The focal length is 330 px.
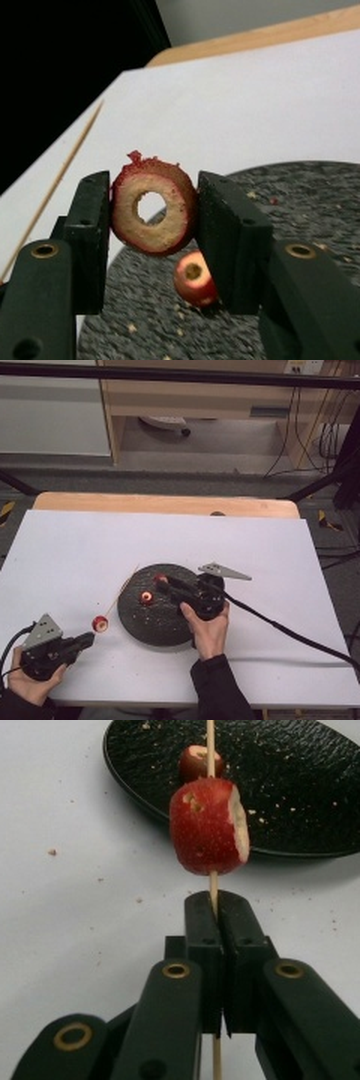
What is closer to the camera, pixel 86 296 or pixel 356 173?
pixel 86 296

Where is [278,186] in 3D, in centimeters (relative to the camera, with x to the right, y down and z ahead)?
(5.9, 0.4, 21.4)

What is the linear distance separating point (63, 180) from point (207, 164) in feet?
0.65

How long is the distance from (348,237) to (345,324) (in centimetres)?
13.8

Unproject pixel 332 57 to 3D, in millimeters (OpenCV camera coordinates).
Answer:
(135, -111, 318)

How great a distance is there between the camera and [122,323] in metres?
0.19

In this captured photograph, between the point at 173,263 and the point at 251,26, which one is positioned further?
the point at 251,26

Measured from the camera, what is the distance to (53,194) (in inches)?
15.05

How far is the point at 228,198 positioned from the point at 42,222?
1.014ft

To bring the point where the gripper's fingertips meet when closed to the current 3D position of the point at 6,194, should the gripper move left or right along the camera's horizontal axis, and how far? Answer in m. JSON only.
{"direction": "left", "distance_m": 0.248}

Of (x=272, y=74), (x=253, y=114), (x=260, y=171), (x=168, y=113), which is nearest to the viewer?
(x=260, y=171)

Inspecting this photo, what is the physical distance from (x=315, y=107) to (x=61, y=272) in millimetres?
266

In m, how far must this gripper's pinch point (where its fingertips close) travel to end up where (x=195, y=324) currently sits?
0.10

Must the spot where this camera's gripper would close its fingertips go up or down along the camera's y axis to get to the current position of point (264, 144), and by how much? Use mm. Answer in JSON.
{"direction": "up", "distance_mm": 35}

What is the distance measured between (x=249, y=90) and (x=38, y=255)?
0.32m

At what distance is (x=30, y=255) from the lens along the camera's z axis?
0.06 meters

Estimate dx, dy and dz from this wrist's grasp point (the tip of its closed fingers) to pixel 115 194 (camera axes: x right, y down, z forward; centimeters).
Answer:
(-1.2, -0.2, -0.8)

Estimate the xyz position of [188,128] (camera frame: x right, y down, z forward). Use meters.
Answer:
(0.007, -0.054, 0.346)

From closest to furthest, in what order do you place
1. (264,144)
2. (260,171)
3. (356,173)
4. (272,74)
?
(356,173)
(260,171)
(264,144)
(272,74)

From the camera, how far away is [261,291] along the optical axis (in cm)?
7.8

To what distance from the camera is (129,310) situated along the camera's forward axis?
0.20 m

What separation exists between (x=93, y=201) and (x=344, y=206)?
0.15 meters

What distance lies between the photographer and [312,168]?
208mm

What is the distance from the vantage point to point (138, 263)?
0.714 ft

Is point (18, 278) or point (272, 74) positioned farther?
point (272, 74)

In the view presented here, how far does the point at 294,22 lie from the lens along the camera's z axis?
445mm

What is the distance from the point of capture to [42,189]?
0.40 meters
